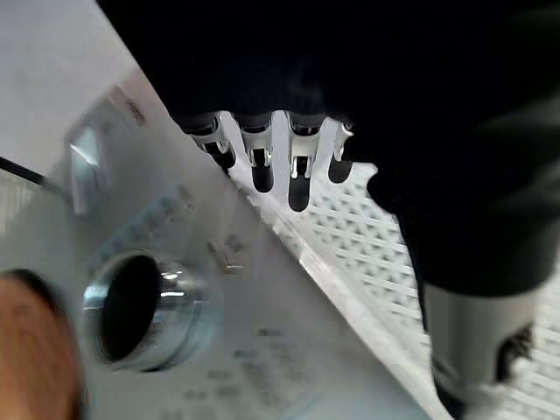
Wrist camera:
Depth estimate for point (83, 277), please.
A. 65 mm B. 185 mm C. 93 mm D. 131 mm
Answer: B
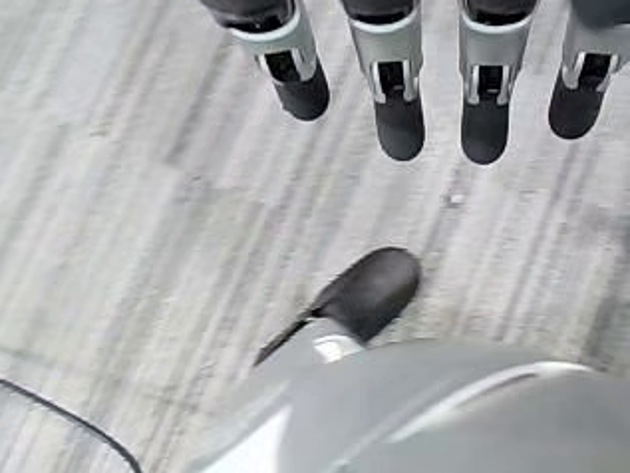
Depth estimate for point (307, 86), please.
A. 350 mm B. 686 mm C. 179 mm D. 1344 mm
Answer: C
